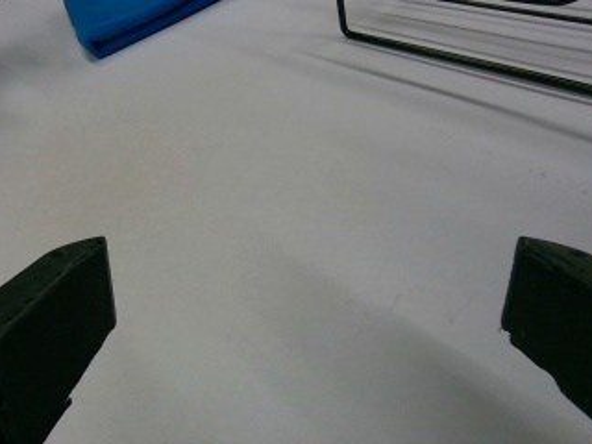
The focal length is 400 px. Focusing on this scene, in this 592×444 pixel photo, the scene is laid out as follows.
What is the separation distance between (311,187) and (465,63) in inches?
4.41

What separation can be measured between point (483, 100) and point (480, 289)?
0.338 feet

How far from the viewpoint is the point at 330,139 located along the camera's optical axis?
0.204 meters

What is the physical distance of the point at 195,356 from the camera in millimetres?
147

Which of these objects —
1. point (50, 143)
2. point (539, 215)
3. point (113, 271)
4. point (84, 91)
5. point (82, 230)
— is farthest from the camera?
point (84, 91)

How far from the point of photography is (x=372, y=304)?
0.147m

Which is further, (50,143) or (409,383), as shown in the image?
(50,143)

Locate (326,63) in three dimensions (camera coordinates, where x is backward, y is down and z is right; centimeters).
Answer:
(-24.6, -9.6, 1.8)

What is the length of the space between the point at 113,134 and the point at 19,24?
29.3 centimetres

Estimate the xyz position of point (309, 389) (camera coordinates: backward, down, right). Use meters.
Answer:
(-0.133, 0.055, 0.004)

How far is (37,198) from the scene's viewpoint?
22.3 cm

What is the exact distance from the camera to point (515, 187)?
0.166 metres

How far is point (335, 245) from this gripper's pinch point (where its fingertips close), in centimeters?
5.5

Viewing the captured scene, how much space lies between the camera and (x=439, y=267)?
0.151m

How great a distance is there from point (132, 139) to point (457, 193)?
185mm

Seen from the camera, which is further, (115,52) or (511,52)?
(115,52)

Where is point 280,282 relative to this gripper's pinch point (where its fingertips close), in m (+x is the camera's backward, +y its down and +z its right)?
(-0.047, 0.017, -0.008)

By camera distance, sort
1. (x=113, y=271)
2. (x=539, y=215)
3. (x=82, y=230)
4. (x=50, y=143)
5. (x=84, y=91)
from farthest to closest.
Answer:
(x=84, y=91)
(x=50, y=143)
(x=82, y=230)
(x=113, y=271)
(x=539, y=215)

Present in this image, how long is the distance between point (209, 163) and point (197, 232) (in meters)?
0.045

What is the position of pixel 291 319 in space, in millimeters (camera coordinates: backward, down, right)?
(-149, 36, -2)

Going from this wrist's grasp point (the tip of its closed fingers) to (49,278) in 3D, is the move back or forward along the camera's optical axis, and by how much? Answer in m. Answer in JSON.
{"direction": "back", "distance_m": 0.045}

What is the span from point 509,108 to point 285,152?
107 millimetres

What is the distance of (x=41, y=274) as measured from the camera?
0.069 metres

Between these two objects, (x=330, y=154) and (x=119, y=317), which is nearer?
(x=119, y=317)

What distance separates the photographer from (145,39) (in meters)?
0.321

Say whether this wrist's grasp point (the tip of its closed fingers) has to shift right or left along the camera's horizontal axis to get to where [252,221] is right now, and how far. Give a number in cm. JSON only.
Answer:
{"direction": "left", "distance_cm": 2.1}

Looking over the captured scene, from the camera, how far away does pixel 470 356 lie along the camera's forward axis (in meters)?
0.131
